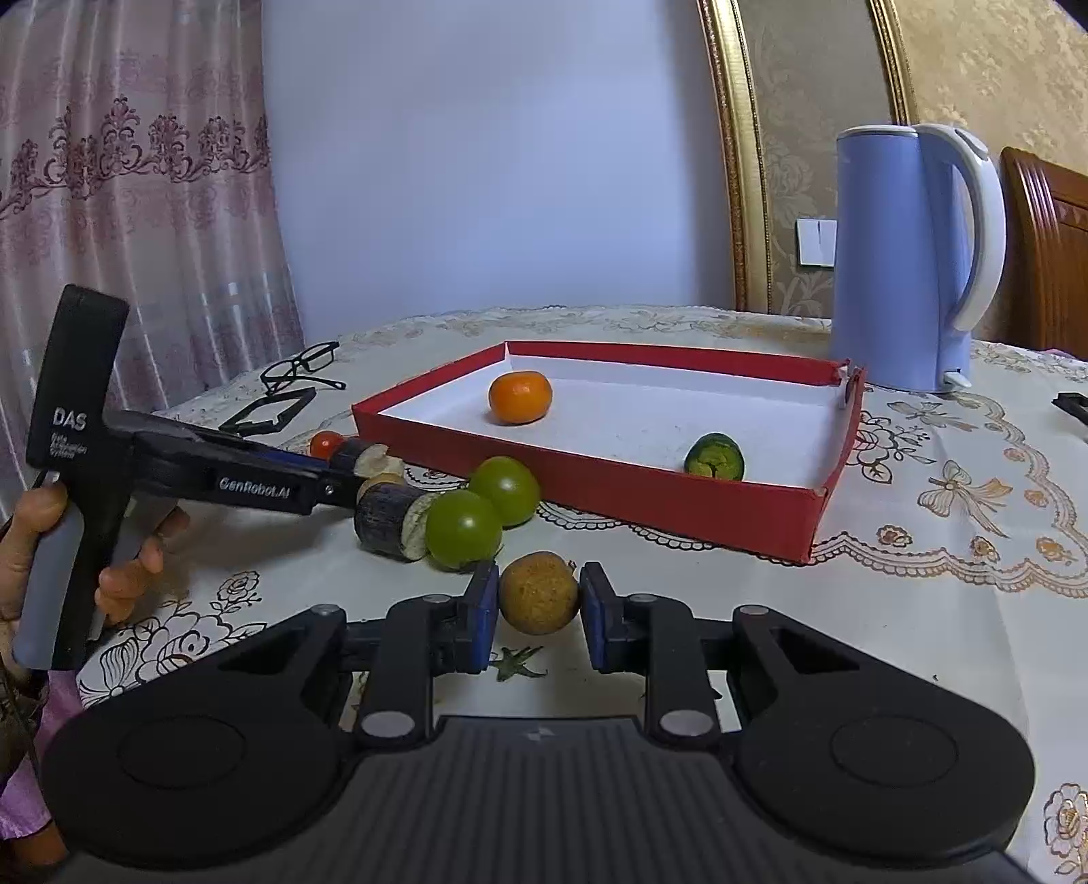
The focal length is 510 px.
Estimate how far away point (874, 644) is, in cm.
14.2
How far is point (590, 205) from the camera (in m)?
1.00
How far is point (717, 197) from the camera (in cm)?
90.0
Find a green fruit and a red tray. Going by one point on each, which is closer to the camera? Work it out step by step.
Green fruit: pixel (504, 480), depth ≈ 24.0 cm
Red tray: pixel (625, 419), depth ≈ 35.4 cm
Depths: 24.0 < 35.4
Answer: green fruit
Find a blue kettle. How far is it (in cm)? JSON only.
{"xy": [912, 283], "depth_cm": 31.5}
